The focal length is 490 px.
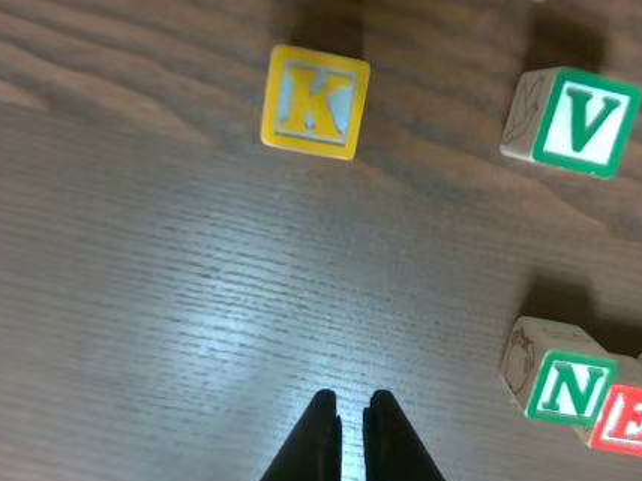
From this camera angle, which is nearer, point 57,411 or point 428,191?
point 428,191

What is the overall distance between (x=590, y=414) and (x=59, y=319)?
0.21 m

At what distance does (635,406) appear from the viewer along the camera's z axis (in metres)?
0.18

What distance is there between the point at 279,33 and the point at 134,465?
0.635 ft

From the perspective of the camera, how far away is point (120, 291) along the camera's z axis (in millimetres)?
199

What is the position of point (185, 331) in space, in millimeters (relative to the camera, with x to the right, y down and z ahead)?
(-56, 38, 204)

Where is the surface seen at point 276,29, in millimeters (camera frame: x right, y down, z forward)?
(-15, -74, 173)

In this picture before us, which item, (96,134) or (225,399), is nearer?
(96,134)

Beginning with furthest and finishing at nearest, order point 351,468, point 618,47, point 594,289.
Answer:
point 351,468 > point 594,289 > point 618,47

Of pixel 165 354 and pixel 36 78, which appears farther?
pixel 165 354

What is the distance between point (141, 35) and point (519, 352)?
18.6cm

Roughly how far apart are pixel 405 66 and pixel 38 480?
0.781ft

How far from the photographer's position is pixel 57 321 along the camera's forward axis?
203 millimetres

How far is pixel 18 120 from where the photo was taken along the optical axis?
182mm

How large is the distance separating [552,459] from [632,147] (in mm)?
145

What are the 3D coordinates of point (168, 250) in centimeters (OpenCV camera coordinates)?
(-5.9, 0.4, 19.5)

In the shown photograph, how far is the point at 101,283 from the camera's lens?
19.8cm

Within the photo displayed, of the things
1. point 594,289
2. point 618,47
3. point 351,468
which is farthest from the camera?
point 351,468

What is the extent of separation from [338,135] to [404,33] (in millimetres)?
51

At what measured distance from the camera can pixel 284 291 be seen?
19.9 cm

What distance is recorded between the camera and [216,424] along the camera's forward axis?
8.50 inches

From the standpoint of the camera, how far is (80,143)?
0.18m

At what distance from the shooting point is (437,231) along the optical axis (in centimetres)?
19.2
